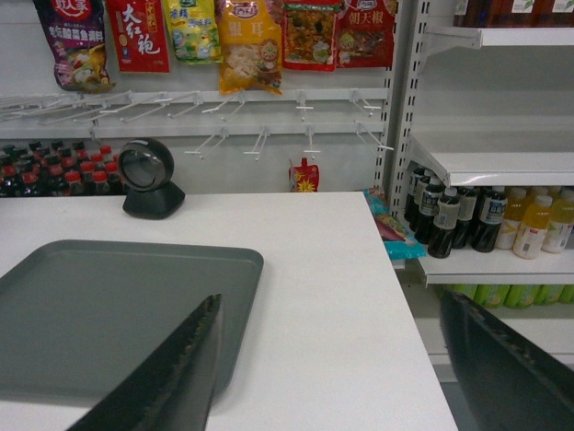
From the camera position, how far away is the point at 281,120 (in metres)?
1.102

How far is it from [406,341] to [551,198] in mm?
817

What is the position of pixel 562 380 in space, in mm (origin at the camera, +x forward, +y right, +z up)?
(66, 51, -31)

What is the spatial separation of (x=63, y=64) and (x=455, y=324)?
1.181 meters

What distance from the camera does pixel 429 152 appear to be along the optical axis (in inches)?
37.40

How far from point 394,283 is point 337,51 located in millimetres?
727

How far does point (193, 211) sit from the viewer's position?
67.6cm

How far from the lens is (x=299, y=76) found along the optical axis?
1.039m

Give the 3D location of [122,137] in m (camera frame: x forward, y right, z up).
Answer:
(1.124, -0.496, 0.235)

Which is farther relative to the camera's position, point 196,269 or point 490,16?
point 490,16

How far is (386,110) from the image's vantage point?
3.595 ft

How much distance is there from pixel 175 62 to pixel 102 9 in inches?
7.80

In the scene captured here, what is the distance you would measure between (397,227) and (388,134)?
0.315 m

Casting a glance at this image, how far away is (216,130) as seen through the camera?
3.644 feet

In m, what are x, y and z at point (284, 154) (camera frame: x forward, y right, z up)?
(1.156, -0.007, 0.192)

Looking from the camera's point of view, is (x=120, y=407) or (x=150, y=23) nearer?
(x=120, y=407)

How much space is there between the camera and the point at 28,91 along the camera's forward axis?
1.060 metres

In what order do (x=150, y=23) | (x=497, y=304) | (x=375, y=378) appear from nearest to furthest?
(x=375, y=378)
(x=150, y=23)
(x=497, y=304)

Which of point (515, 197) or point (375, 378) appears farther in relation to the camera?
point (515, 197)

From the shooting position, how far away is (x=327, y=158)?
1167mm

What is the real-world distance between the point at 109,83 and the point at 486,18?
926mm

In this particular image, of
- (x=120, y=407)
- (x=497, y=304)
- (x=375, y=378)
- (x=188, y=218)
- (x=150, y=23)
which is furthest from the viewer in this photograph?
(x=497, y=304)

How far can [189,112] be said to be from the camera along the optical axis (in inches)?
43.06
